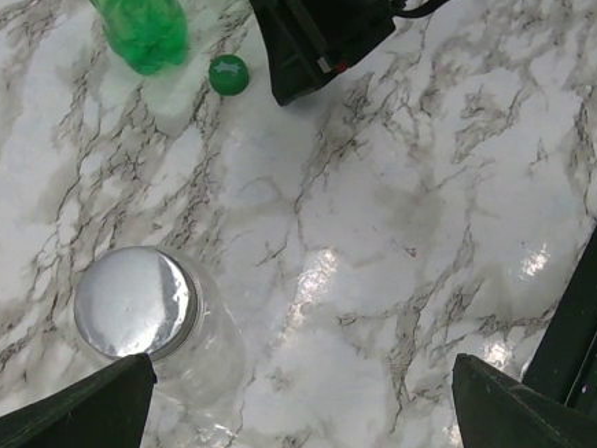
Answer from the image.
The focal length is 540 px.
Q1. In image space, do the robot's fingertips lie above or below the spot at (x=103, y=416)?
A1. In the photo, the robot's fingertips are above the spot at (x=103, y=416).

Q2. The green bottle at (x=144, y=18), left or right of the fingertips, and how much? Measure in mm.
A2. From here, 117 mm left.

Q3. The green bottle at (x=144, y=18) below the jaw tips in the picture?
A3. No.

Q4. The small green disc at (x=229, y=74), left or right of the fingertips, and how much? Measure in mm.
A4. From here, 64 mm left.

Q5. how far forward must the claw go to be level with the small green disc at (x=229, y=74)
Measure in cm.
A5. Roughly 30.9 cm.

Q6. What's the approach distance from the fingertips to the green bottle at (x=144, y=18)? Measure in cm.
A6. 30.5 cm forward.

